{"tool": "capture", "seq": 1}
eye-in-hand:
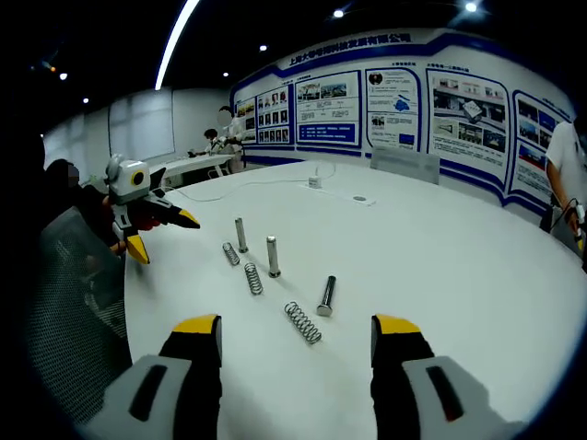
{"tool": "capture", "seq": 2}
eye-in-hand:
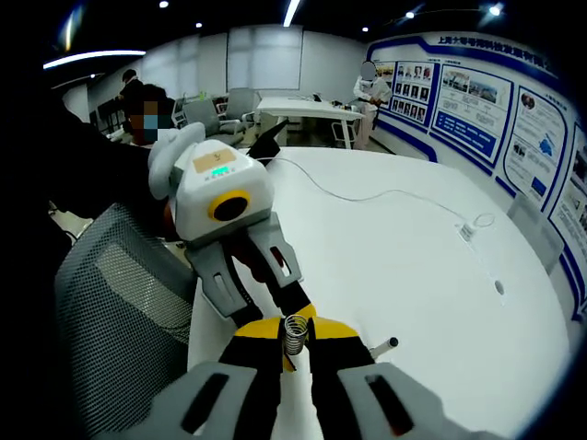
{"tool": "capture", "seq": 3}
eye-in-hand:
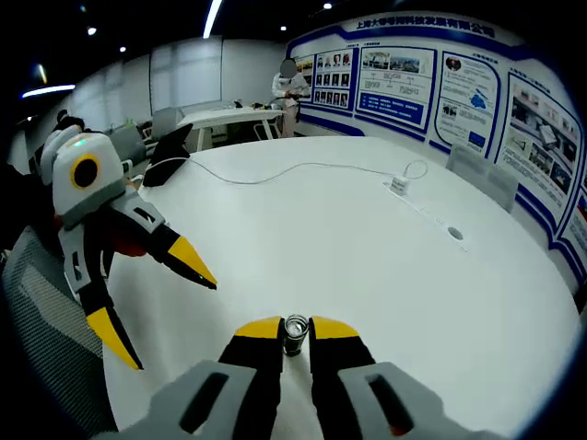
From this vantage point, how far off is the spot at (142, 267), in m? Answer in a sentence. Its depth is about 0.206 metres.
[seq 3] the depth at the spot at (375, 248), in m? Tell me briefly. Approximately 0.260 metres.
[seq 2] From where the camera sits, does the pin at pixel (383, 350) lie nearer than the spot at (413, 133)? yes
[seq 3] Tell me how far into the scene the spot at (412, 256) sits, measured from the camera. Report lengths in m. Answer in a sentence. The camera is 0.247 metres from the spot at (412, 256).
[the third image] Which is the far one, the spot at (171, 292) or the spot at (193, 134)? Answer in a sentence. I think the spot at (193, 134).
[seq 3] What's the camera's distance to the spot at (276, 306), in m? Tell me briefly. Maybe 0.185 metres.
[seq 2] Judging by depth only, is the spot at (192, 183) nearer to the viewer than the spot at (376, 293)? yes
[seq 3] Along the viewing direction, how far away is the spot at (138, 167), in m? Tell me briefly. 1.584 metres or so.
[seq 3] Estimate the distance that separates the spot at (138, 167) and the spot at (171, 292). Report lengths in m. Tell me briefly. Close to 2.207 metres.
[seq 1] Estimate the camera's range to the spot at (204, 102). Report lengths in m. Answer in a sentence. The depth is 3.824 metres.
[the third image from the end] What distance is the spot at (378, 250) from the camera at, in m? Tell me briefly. Close to 0.302 metres.
